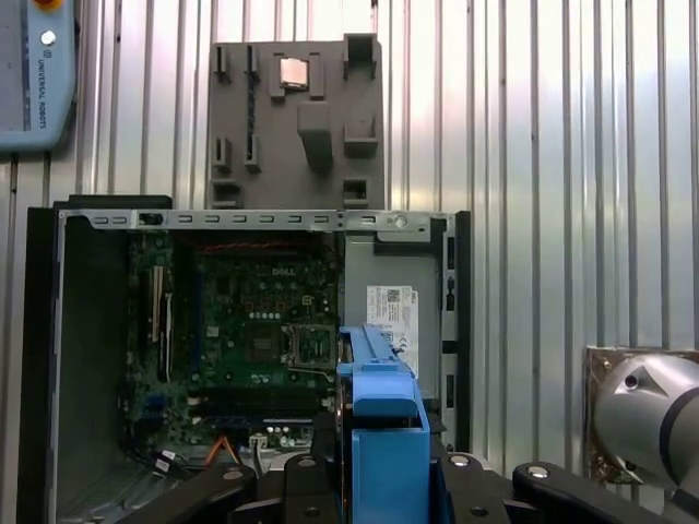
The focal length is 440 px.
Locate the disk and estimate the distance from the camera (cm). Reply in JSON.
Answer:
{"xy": [382, 438], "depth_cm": 11.9}

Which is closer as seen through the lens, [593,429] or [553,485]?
[553,485]

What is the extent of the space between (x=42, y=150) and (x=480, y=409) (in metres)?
0.601

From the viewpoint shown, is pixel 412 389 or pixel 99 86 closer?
pixel 412 389

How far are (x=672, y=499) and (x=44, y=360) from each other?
0.673 meters

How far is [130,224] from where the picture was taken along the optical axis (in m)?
0.347

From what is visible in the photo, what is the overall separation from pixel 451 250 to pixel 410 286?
4.5 centimetres

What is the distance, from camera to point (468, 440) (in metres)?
0.345

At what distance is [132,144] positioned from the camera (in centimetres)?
52.8

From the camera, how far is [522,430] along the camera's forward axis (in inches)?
20.34

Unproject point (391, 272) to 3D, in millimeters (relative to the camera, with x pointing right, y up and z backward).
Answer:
(37, -5, -363)

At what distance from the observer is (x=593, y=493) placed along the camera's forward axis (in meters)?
0.100

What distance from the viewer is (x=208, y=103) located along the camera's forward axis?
0.529m

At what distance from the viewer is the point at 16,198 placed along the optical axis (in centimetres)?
52.4

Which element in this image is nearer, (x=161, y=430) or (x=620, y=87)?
(x=161, y=430)

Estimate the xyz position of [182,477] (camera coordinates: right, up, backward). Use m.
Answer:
(-0.165, -0.212, -0.432)

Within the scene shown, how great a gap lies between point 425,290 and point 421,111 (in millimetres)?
272

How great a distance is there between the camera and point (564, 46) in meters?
0.537
